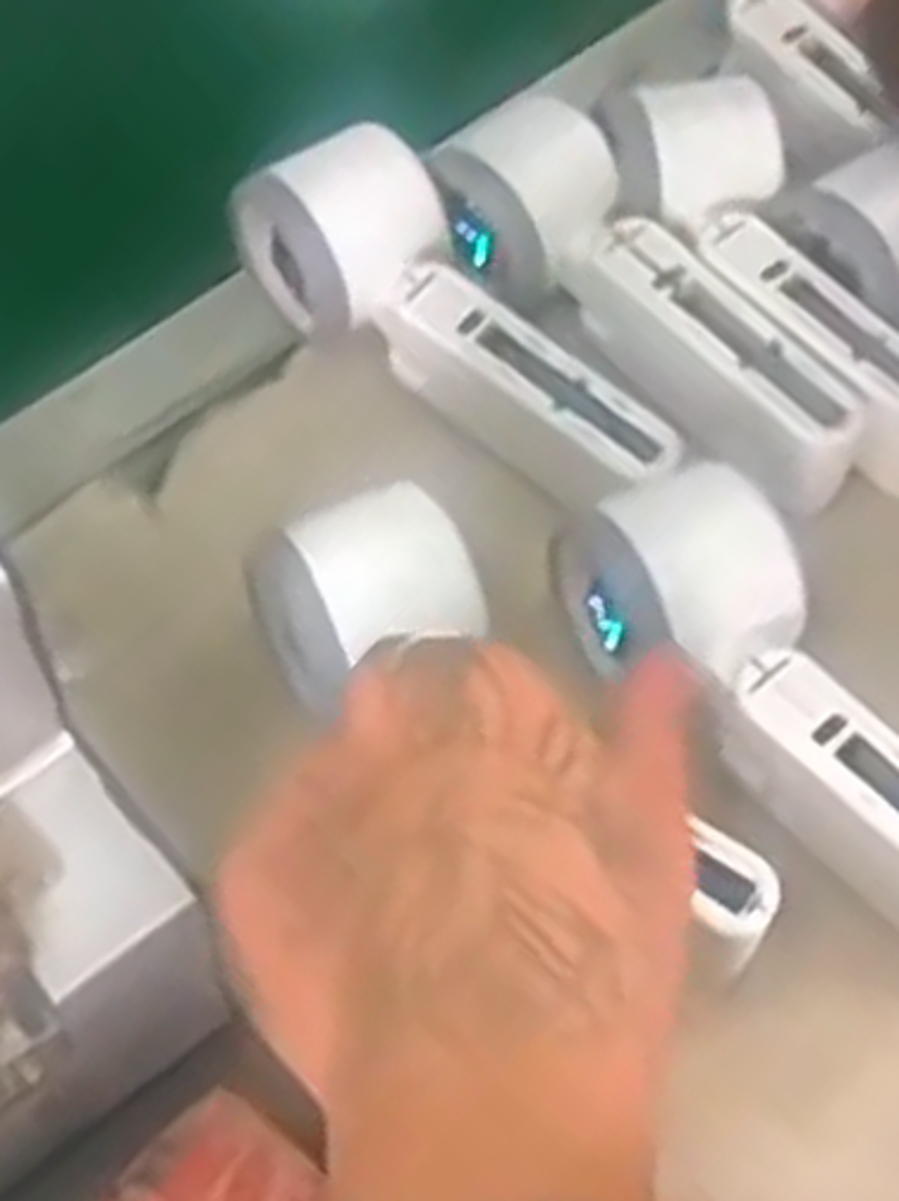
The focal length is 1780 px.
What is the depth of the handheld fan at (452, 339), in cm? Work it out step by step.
Opposite edges: (281, 159), (601, 499)
Physical span ≈ 14.5 cm
Span in pixels = √((601 - 281)² + (499 - 159)²) = 467 px
Distance from the camera = focal length × physical span / span in pixels = 1780 × 14.5 / 467 = 55.3 cm
